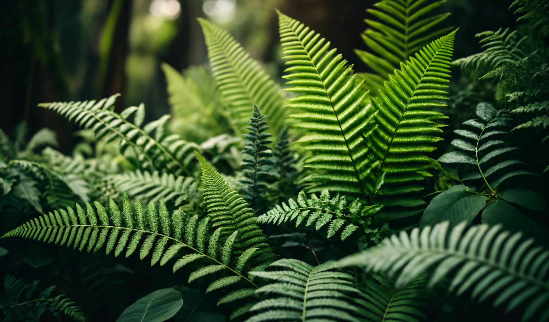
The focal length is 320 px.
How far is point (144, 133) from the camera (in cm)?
74.6
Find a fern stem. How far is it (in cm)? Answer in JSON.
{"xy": [143, 231], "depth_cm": 52.0}
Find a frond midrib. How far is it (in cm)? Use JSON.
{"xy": [334, 112], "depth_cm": 56.1}
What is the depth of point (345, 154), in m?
0.568
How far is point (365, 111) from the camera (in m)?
0.559
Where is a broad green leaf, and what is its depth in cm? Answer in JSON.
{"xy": [453, 207], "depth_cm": 49.4}
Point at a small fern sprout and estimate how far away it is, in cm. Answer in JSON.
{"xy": [256, 160], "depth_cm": 59.9}
